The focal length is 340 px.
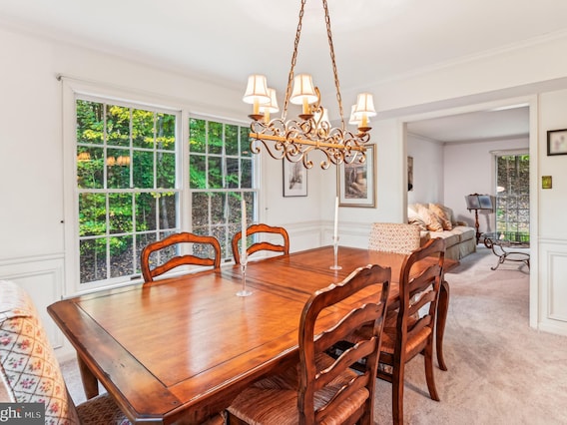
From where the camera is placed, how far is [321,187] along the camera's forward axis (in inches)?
192

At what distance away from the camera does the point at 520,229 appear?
23.8 feet

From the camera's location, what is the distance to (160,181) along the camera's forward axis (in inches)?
130

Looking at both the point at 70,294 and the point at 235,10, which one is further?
the point at 70,294

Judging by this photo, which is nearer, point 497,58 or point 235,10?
point 235,10

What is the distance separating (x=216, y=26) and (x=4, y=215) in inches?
77.8

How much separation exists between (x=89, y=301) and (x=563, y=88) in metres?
3.80

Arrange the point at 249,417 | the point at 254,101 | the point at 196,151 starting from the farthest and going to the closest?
1. the point at 196,151
2. the point at 254,101
3. the point at 249,417

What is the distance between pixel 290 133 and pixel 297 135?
0.07m

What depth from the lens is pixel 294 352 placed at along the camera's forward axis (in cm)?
114

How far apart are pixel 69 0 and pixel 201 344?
226 cm

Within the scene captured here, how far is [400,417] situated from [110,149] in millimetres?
2918

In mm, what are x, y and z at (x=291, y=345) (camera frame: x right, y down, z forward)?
(30, 447, 1156)

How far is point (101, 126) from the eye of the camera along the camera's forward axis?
2.96 m

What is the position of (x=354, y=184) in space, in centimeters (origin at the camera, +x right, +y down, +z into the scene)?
(94, -37, 448)

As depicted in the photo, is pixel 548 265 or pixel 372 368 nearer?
pixel 372 368

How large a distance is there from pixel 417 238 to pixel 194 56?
2.47 m

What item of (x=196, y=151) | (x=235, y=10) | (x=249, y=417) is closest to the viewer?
(x=249, y=417)

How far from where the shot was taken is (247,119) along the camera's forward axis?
3.90 meters

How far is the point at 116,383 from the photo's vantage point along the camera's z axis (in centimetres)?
96

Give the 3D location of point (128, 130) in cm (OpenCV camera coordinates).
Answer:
(-137, -73, 311)

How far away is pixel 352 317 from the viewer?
120 centimetres

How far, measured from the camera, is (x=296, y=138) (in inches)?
83.2
